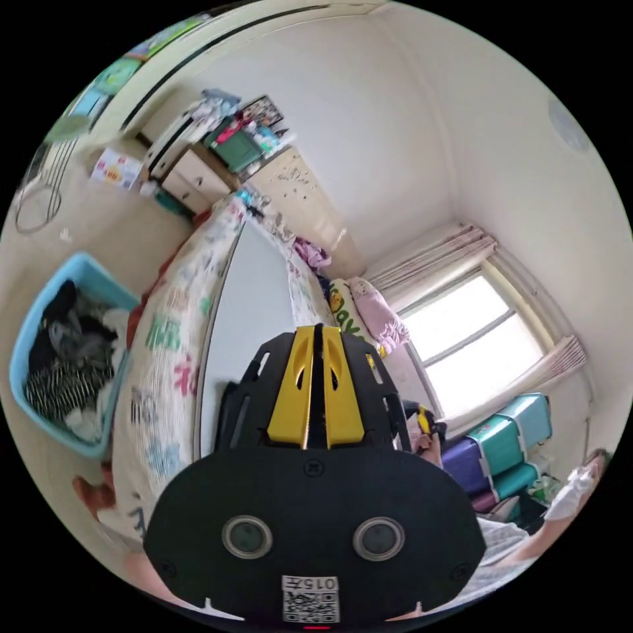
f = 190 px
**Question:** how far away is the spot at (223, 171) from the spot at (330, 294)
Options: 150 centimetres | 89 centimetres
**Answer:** 150 centimetres

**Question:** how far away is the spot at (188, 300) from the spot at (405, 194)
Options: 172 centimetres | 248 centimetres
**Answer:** 248 centimetres

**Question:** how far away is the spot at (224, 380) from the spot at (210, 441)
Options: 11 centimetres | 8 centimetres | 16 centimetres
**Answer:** 16 centimetres

